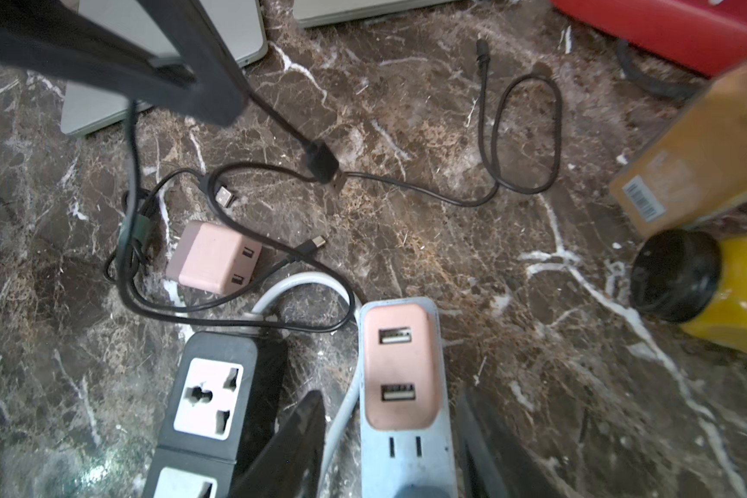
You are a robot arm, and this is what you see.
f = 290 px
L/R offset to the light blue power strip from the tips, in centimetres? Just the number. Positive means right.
0.5
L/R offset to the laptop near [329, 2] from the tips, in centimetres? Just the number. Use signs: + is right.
-6.1
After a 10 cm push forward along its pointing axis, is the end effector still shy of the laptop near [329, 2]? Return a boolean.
true
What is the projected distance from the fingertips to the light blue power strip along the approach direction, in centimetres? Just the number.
1.1
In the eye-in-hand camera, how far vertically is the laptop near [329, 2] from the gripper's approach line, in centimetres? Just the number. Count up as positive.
14.9
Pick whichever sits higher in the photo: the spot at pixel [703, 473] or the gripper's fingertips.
the gripper's fingertips
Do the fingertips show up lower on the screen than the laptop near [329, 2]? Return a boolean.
true
